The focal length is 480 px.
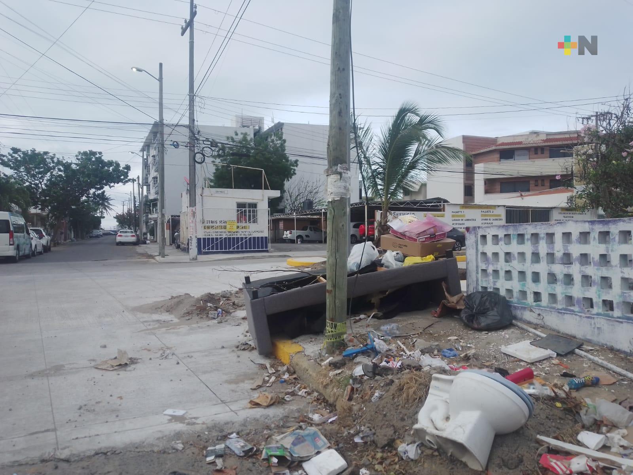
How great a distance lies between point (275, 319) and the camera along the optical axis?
21.0 feet

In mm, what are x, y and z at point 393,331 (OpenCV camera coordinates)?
(914, 1127, 5691)

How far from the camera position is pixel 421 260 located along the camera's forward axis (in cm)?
707

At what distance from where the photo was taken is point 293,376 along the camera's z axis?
5266 mm

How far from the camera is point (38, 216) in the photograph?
173 ft

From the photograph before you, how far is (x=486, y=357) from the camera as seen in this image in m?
4.69

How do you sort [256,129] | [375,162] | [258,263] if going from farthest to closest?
1. [256,129]
2. [258,263]
3. [375,162]

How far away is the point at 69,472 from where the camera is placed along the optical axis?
3367mm

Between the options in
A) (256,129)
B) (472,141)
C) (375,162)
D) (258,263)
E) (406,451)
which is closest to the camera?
(406,451)

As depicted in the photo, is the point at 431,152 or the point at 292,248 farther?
the point at 292,248

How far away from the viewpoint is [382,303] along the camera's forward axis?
689cm

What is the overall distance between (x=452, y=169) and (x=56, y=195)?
3585 cm

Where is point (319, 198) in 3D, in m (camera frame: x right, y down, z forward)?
(0.34, -4.46, 55.06)

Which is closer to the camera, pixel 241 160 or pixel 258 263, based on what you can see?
pixel 258 263

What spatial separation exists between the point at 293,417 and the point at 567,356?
2.63 m

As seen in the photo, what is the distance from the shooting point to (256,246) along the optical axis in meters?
27.4

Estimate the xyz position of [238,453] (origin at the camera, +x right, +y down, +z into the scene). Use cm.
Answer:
(-59, 164, 362)

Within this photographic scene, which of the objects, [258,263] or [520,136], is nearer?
[258,263]

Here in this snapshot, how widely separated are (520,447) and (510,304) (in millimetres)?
2776

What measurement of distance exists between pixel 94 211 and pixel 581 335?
7455 cm

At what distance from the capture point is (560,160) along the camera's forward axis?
41.1 meters

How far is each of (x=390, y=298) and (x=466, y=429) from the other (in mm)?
3923

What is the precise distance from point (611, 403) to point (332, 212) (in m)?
3.09
